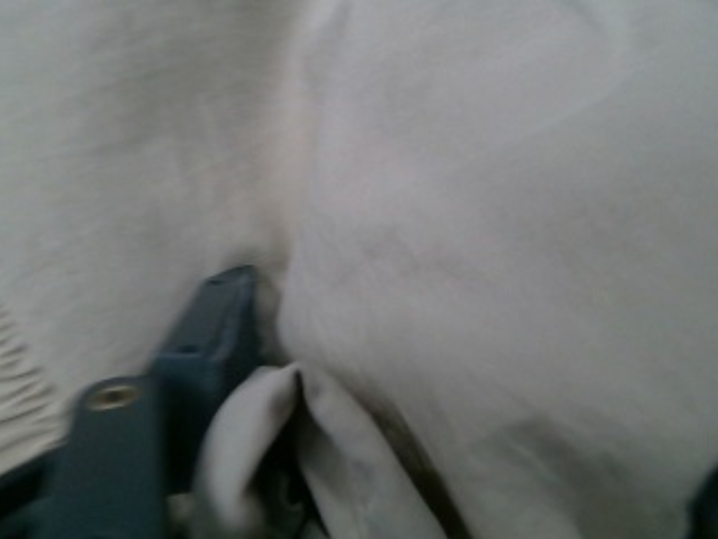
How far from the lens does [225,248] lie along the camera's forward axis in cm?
11.3

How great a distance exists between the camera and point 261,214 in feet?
0.377

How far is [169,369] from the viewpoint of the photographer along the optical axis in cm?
7.1

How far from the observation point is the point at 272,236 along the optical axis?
4.52 inches

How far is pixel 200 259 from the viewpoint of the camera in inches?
4.36

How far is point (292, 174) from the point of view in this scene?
117 millimetres
